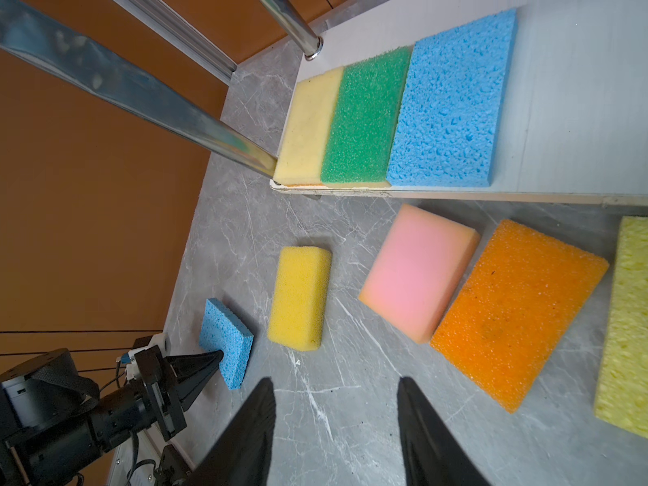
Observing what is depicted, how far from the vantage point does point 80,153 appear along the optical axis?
1.725 ft

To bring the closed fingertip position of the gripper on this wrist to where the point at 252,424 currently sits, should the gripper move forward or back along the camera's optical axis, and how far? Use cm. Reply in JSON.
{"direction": "back", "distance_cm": 2.2}

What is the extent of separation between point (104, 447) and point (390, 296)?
0.36 meters

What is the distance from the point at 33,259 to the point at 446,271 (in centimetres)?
66.8

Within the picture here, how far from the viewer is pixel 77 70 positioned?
0.19 meters

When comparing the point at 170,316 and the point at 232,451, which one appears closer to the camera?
the point at 232,451

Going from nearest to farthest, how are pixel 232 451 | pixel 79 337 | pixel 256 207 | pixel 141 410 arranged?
pixel 232 451 → pixel 141 410 → pixel 256 207 → pixel 79 337

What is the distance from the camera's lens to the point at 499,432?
202mm

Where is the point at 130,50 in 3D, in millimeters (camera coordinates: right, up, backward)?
(-397, 373, -568)

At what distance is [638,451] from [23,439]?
1.639 feet

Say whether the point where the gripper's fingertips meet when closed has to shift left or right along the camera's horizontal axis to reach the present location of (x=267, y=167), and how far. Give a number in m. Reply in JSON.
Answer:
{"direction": "left", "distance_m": 0.067}

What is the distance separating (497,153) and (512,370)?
0.14 metres

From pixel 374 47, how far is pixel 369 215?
0.544 ft

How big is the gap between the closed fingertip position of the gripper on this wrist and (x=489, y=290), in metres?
0.17

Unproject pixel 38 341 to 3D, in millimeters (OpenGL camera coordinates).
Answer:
(-512, -165, -517)

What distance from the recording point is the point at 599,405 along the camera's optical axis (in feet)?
0.53

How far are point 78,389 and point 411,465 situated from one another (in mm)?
380

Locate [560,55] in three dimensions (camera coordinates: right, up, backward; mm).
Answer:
(155, 115, -169)

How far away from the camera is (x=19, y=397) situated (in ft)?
0.92

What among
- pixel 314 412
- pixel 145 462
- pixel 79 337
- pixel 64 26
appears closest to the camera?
pixel 64 26

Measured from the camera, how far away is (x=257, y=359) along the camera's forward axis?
392mm

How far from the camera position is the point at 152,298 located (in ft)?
2.09

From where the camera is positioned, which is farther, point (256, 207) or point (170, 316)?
point (170, 316)

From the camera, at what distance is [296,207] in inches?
15.98

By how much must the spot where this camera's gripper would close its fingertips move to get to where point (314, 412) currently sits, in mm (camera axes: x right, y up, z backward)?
(-12, -128, -214)

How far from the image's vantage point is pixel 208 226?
57.0cm

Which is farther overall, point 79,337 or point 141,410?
point 79,337
